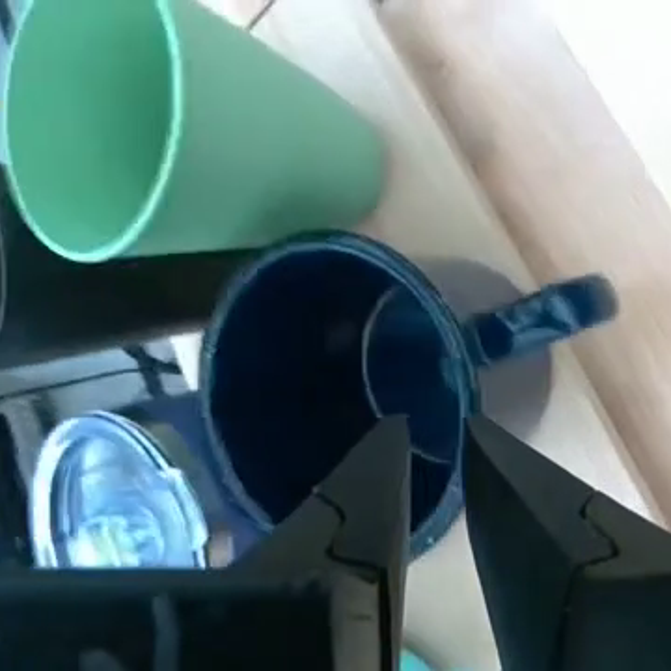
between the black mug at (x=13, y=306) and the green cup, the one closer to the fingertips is the green cup.
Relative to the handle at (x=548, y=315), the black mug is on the left in the image.
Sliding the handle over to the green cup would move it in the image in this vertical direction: up.
